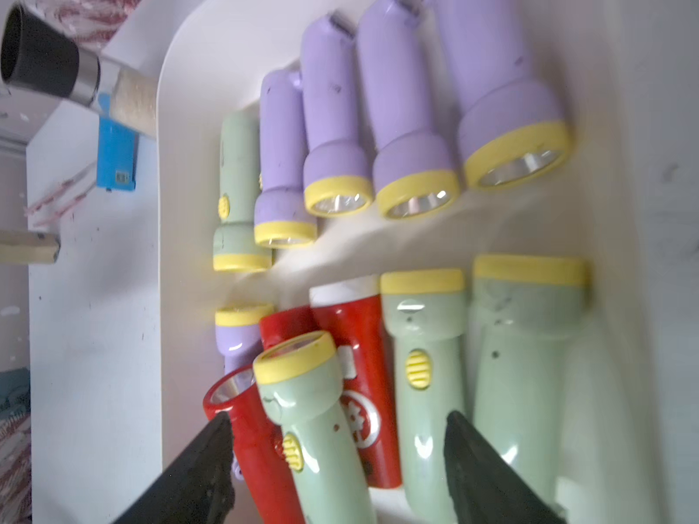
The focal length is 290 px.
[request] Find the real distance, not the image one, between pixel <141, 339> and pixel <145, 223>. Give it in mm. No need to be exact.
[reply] ~137 mm
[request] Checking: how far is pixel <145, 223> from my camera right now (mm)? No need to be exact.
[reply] ~363 mm
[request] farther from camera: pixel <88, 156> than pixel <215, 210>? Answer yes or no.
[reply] yes
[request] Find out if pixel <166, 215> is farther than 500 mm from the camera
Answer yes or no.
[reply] no
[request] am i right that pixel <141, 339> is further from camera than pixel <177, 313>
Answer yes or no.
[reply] yes
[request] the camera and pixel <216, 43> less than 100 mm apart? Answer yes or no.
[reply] no
